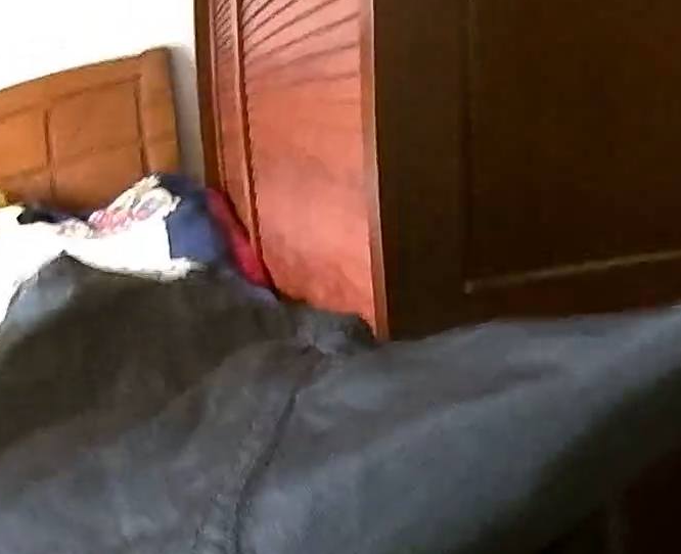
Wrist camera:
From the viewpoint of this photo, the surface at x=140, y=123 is 2.0 m away.
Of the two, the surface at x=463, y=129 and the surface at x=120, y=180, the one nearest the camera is the surface at x=463, y=129.
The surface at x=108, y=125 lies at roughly 1.9 m from the camera.
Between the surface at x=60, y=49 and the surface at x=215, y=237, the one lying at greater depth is the surface at x=60, y=49.
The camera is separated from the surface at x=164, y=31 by 2.0 m.
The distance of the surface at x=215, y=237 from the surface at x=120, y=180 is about 0.8 m.
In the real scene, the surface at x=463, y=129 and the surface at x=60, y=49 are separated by 1.9 m, point to point.
